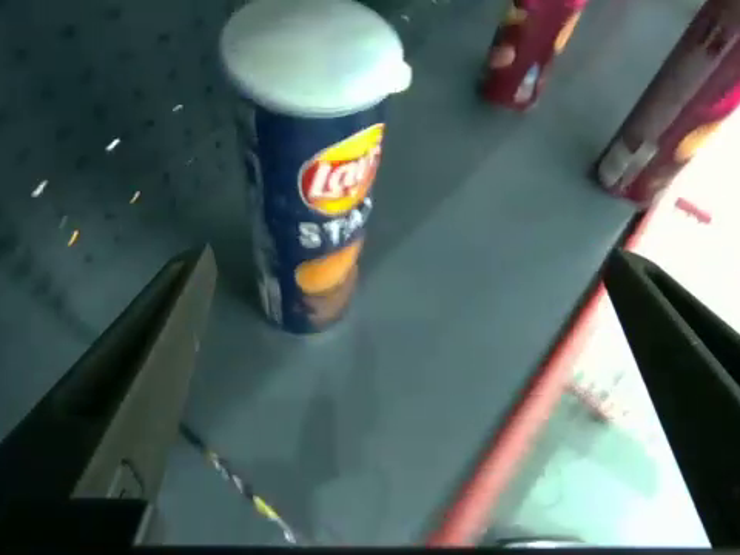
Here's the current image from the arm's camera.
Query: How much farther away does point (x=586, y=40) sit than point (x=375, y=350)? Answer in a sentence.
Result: Point (x=586, y=40) sits deeper in the scene than point (x=375, y=350), by 260 millimeters.
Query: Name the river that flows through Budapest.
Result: The Danube flows through Budapest.
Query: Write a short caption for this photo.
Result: A gripper approaches a canister of chips on a dark surface.
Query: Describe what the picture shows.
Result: A dark blue Lay's Stax canister with a pale lid stands on a dark gray surface between two black gripper fingers, with two dark red canisters behind it and a red edge running along the right side.
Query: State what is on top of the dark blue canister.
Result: A whitish plastic lid is on top of the dark blue canister.
